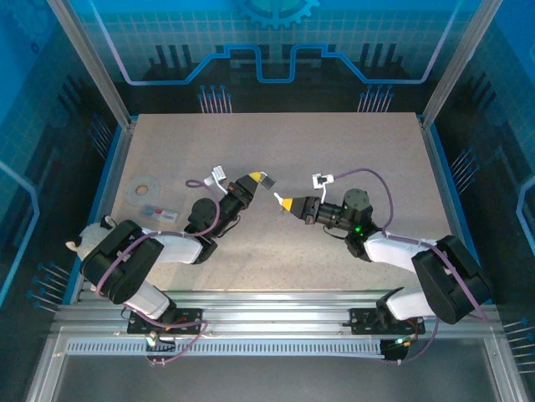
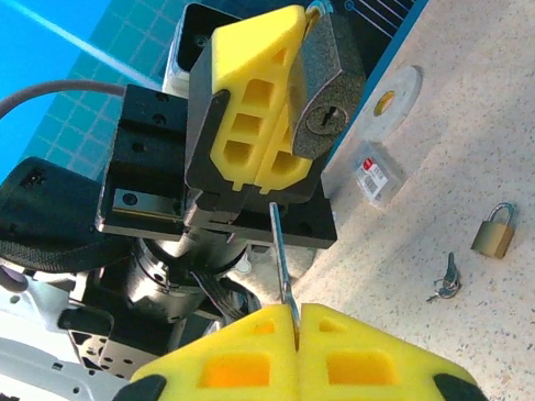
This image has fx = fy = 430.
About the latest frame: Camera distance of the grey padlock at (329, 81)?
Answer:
10.6 centimetres.
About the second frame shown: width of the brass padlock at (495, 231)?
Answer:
2.2 centimetres.
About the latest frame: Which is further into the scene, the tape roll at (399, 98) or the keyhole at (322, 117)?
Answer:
The tape roll.
